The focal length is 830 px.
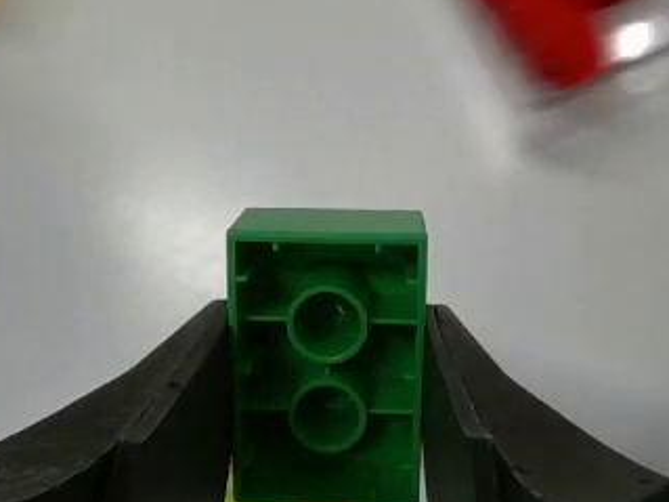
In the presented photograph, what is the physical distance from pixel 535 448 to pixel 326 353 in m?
0.052

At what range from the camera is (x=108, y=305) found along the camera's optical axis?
330 millimetres

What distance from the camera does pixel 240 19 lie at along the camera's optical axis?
340 millimetres

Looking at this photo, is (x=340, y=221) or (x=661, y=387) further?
(x=661, y=387)

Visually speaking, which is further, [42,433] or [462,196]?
[462,196]

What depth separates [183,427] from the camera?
103 millimetres

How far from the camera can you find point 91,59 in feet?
1.136

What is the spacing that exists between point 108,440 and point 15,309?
26.9 cm

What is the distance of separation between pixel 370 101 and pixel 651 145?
0.360 feet

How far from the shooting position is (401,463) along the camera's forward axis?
0.140 metres

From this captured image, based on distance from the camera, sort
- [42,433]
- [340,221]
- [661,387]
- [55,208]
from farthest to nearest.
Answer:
[55,208], [661,387], [340,221], [42,433]

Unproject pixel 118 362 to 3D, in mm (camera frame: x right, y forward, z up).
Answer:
(-84, 325, -43)

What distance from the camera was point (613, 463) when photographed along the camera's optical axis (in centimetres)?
7.9

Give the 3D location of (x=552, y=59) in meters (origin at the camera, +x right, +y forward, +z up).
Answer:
(0.076, 0.283, 0.067)

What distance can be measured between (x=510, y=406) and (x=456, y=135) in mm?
234

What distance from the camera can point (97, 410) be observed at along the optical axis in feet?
0.315

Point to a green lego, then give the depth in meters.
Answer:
(328, 383), 0.130 meters

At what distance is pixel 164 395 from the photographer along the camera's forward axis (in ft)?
0.329
